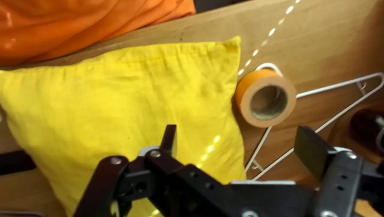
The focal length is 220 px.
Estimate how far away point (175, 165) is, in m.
0.103
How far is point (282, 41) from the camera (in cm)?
46.2
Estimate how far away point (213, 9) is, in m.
0.454
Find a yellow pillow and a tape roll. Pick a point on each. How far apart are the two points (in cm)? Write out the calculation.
Yellow pillow: at (134, 99), depth: about 41.1 cm
Tape roll: at (246, 85), depth: about 44.9 cm
Gap in the image plane: about 21.8 cm
Depth gap = 44.9 - 41.1 = 3.8 cm
Total distance = sqrt(gap in the image plane^2 + depth gap^2) = sqrt(21.8^2 + 3.8^2) = 22.1 cm
